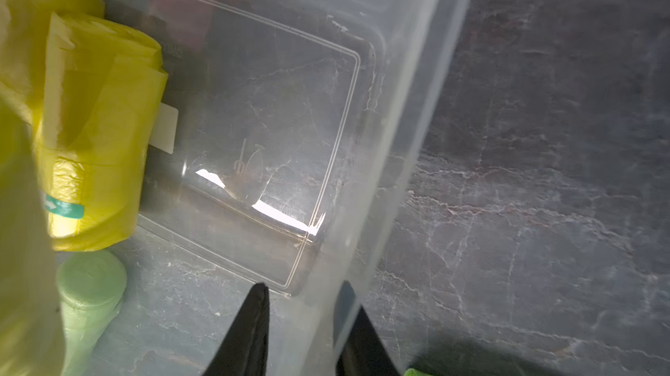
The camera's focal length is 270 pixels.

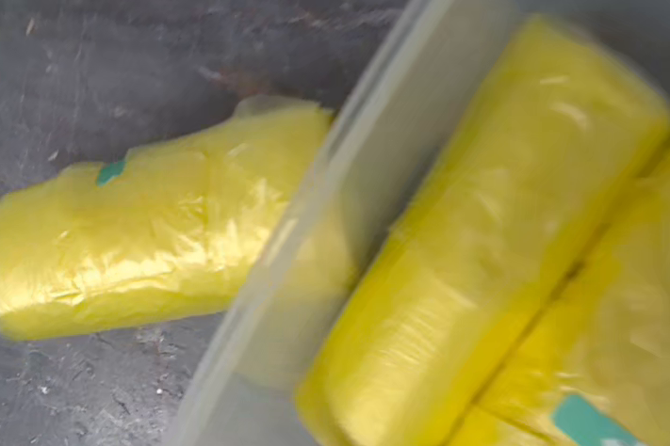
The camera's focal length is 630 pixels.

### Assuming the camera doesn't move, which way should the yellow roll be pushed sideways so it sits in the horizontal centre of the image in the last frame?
left

